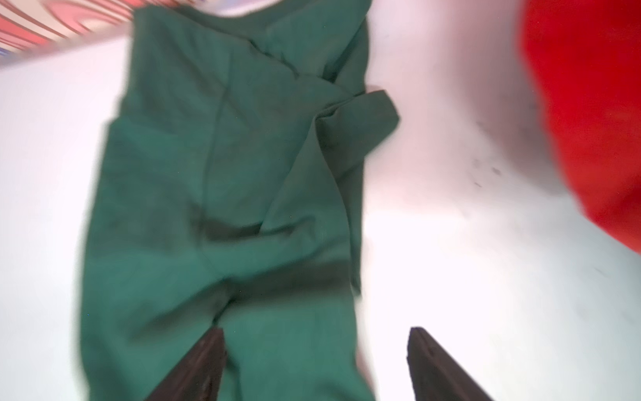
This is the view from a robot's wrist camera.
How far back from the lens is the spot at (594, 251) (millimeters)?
About 178 mm.
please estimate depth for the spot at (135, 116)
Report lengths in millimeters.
About 216 mm.
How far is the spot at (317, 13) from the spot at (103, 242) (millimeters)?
About 252 mm.
